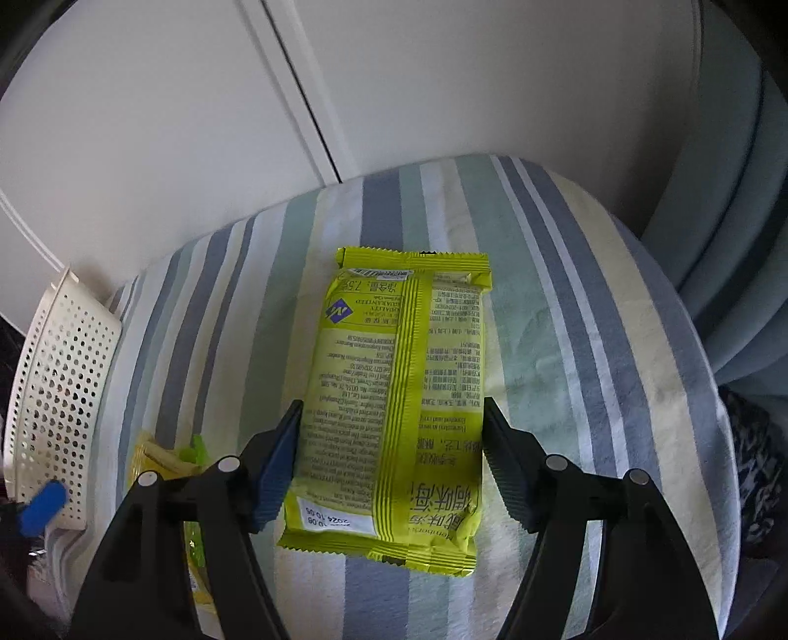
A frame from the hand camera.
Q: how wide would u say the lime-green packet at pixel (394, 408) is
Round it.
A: Roughly 6cm.
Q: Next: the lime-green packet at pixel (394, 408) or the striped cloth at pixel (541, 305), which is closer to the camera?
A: Pretty sure it's the lime-green packet.
